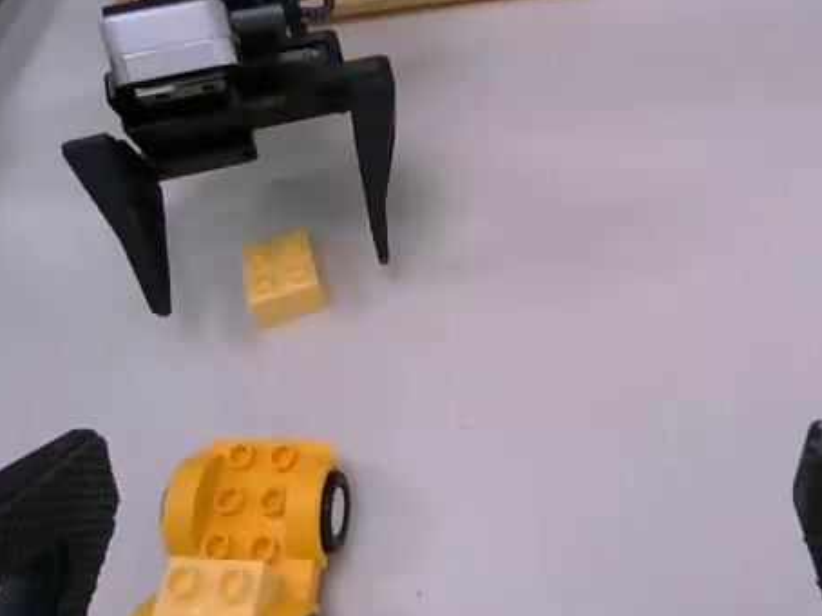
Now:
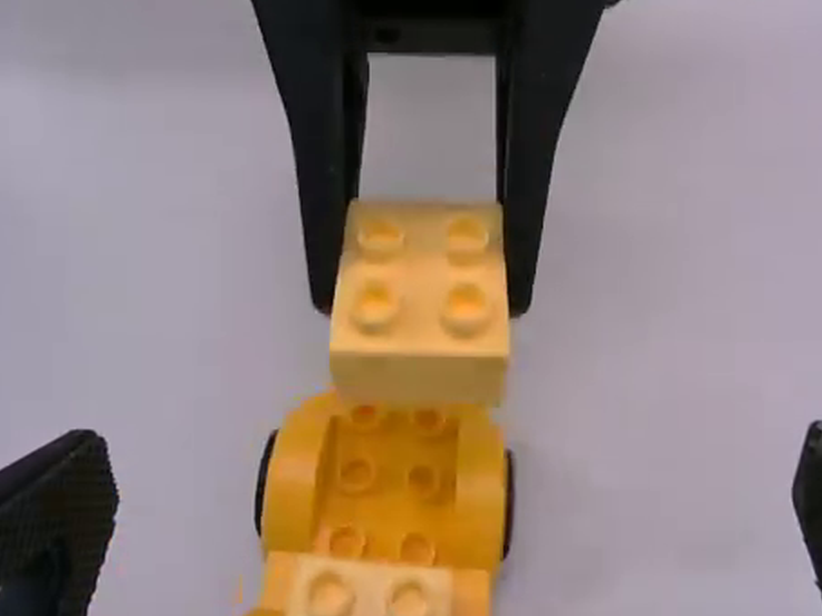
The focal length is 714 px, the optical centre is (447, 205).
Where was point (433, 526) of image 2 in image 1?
[276, 531]
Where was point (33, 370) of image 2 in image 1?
[37, 439]
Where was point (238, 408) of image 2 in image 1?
[173, 454]
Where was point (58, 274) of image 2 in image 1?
[54, 364]
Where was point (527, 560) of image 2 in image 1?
[365, 549]
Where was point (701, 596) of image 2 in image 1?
[488, 568]
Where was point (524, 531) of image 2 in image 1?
[366, 528]
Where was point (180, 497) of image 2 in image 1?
[131, 521]
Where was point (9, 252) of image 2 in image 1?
[21, 351]
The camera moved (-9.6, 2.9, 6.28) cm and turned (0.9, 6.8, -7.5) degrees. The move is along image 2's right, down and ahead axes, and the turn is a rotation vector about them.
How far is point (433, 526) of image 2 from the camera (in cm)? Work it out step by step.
In image 1: (276, 531)
Lens distortion: small
With the camera's turn undone = (276, 531) rotated by (-0.9, -6.8, 7.5) degrees = (137, 526)
Disparity in x = 137 - 433 = -296 px
Pixels from centre = 137 - 447 = -310 px
Depth = (focal length × move right - pixels from centre × move ahead) / disparity = (714 × (-9.6) - (-310) × 6.28) / (-296) = (-6854.4 - (-1946.8)) / (-296) = -4907.6 / (-296) = 16.6 cm
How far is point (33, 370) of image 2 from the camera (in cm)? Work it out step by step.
In image 1: (37, 439)
Lens distortion: small
With the camera's turn undone = (37, 439) rotated by (-0.9, -6.8, 7.5) degrees = (-118, 405)
Disparity in x = -118 - 33 = -151 px
Pixels from centre = -118 - 447 = -565 px
Depth = (focal length × move right - pixels from centre × move ahead) / disparity = (714 × (-9.6) - (-565) × 6.28) / (-151) = (-6854.4 - (-3548.2)) / (-151) = -3306.2 / (-151) = 21.9 cm
